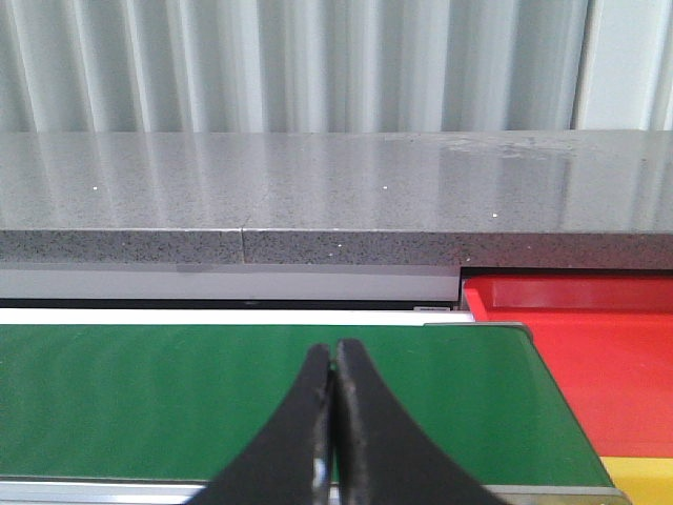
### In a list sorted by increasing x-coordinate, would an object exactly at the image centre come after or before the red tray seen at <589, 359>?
before

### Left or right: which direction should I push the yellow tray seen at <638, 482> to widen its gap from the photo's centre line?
right

